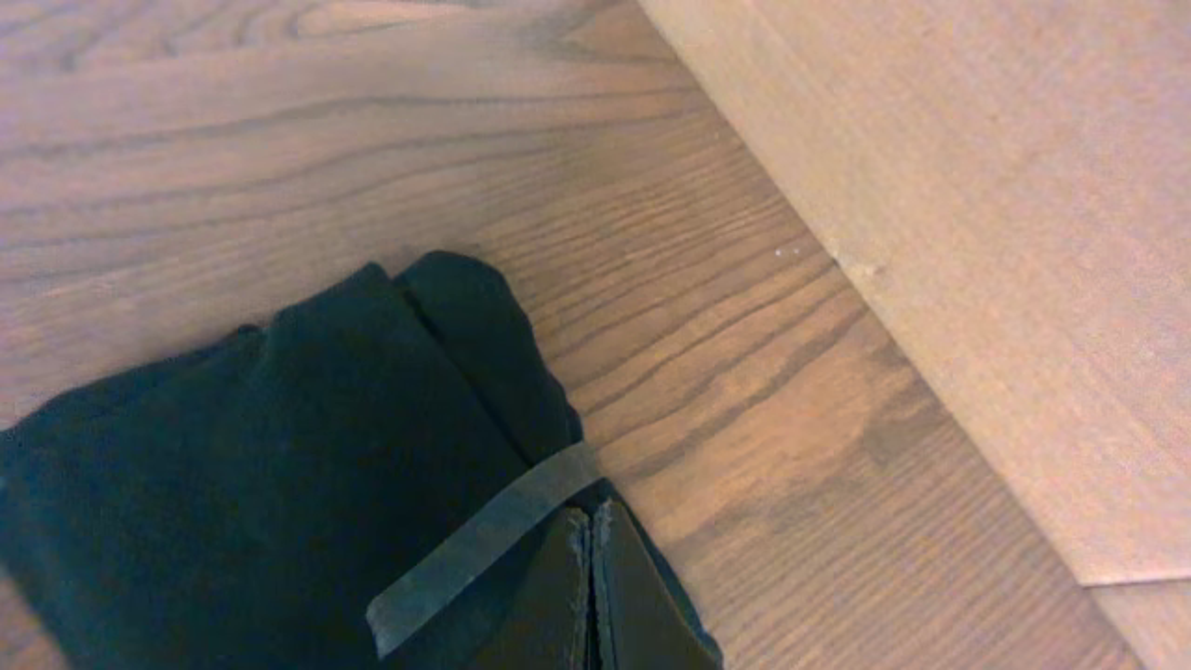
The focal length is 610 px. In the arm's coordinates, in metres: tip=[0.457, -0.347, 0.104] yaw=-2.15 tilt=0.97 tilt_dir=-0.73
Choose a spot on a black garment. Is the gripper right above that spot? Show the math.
Black garment: at (242, 481)
Spot straight below the gripper: (513, 616)
Gap right in the image ≈ -0.075 m
Gap up in the image ≈ 0.026 m
Image right, in the arm's axes = (cos(yaw), sin(yaw)) = (cos(-2.15), sin(-2.15)) = (-0.547, -0.837)
Image up, in the arm's axes = (-sin(yaw), cos(yaw)) = (0.837, -0.547)
Move = gap right × image right + gap up × image up = -0.075 × (-0.547, -0.837) + 0.026 × (0.837, -0.547) = (0.063, 0.049) m
Goal = tip + move = (0.457, -0.347) + (0.063, 0.049) = (0.520, -0.298) m
Distance to move = √(0.063² + 0.049²) = 0.080 m
Lined up (within 0.02 m)? 0.080 ≥ 0.02, so no
